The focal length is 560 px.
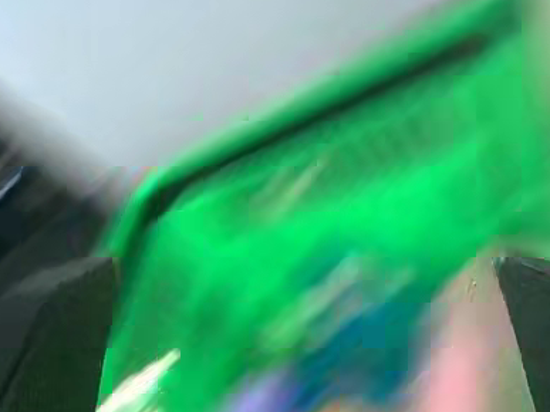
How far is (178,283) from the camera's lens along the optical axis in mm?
379

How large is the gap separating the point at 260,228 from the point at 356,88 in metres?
0.119

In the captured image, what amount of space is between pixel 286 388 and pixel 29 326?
268mm

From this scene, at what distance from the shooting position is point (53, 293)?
0.076 m

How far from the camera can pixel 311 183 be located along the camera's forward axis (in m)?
0.347

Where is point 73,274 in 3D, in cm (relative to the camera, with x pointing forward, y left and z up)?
(8.4, 3.1, -1.1)

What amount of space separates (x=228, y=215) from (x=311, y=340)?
102mm

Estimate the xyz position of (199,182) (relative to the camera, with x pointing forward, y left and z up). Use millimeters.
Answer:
(377, 51, 15)

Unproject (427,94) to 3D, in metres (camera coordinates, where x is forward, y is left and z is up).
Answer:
(0.287, -0.075, 0.055)

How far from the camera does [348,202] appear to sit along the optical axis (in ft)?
1.122

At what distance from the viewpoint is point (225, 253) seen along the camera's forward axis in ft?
1.299

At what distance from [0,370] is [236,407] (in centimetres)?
29.4

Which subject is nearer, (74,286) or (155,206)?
(74,286)

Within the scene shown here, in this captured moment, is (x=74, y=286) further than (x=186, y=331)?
No

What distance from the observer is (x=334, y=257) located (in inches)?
14.06

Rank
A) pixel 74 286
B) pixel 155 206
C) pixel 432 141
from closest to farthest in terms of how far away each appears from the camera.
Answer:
pixel 74 286 < pixel 432 141 < pixel 155 206

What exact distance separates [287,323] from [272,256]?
5.0 centimetres

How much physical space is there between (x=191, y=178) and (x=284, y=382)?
5.87 inches

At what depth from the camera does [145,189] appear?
39.2 cm

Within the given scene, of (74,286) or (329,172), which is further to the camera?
(329,172)

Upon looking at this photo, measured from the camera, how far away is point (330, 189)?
13.54 inches

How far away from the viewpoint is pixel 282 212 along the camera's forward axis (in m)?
0.367

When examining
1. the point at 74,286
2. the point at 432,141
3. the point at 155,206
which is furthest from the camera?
the point at 155,206
